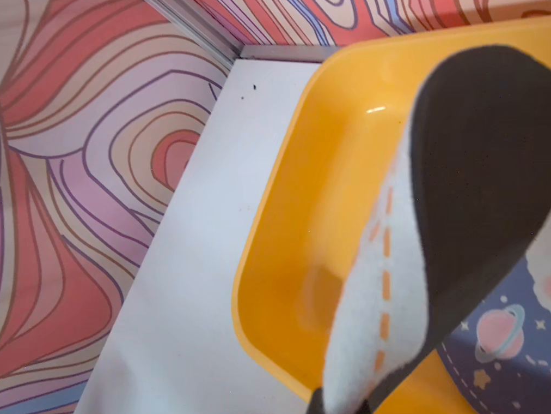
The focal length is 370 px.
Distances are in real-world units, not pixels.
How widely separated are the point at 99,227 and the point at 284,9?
0.395m

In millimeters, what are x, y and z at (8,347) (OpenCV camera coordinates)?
(-347, 175, 574)

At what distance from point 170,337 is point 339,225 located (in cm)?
25.6

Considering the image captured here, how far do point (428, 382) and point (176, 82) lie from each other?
0.540 meters

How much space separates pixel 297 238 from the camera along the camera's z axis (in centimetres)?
33.6

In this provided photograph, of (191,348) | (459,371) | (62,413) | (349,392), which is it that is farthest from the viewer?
(62,413)

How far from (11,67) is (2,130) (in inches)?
2.80

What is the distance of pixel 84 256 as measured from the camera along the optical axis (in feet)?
1.968

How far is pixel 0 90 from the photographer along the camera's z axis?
501 millimetres

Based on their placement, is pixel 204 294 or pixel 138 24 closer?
pixel 204 294

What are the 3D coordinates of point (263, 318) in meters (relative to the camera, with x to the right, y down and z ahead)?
(-0.007, 0.084, 0.308)

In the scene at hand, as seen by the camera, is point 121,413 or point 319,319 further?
point 121,413

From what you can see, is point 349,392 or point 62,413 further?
point 62,413

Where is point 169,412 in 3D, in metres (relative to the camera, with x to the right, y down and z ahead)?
(-0.107, 0.203, 0.425)

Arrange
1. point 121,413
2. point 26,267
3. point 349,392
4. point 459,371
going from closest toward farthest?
point 349,392
point 459,371
point 121,413
point 26,267

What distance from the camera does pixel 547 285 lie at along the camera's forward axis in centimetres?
20.1

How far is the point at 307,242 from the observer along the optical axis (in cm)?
34.2

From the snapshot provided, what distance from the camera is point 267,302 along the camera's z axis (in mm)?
316

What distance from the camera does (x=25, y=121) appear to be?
1.712 ft

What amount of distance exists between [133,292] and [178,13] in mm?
373

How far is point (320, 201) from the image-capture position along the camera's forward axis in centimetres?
34.7

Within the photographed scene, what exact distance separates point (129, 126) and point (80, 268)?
204mm

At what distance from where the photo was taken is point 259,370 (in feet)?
1.173
